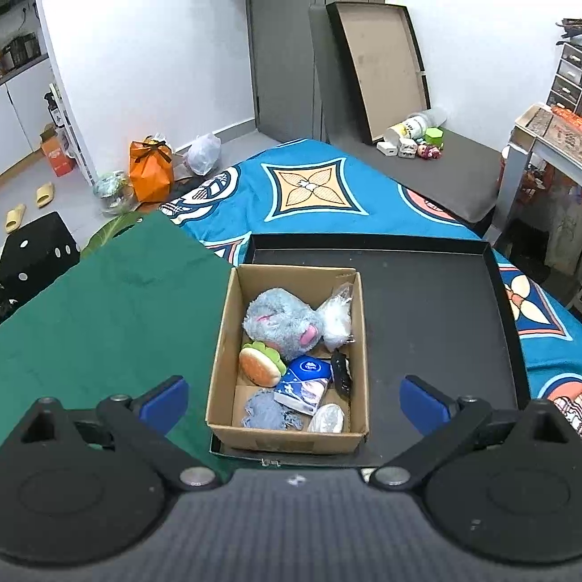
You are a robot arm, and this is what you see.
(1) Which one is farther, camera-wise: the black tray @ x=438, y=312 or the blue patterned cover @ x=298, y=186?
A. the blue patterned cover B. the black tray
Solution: A
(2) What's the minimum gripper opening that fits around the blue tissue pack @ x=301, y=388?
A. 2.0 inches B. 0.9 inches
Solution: A
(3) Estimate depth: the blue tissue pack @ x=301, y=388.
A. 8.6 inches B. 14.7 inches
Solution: B
